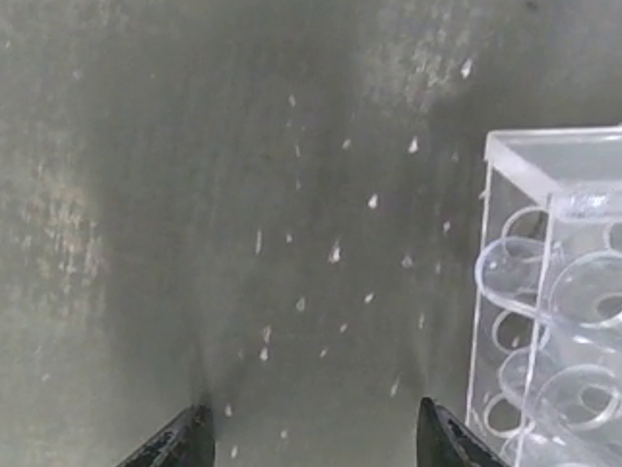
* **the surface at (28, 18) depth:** 12.1 cm
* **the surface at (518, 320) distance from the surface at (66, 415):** 9.0 cm
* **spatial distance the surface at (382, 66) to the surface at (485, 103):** 1.9 cm
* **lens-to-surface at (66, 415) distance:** 14.6 cm
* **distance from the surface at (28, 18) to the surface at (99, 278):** 4.4 cm
